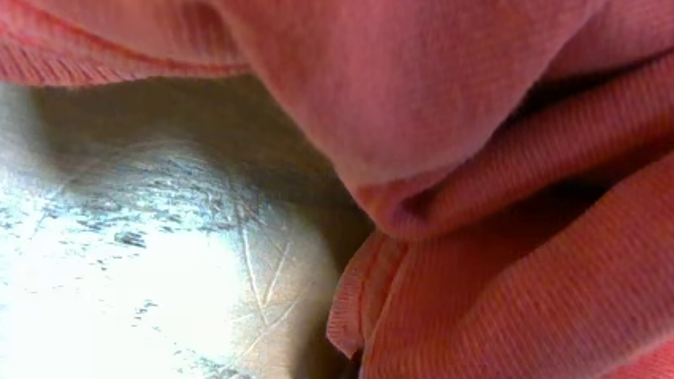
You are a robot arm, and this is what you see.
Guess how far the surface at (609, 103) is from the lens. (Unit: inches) 3
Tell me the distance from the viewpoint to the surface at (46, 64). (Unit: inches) 3
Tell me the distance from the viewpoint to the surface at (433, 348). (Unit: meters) 0.07
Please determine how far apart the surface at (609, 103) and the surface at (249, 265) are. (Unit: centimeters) 7
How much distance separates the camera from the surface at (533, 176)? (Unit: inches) 3
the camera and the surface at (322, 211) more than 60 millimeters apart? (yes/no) Yes.
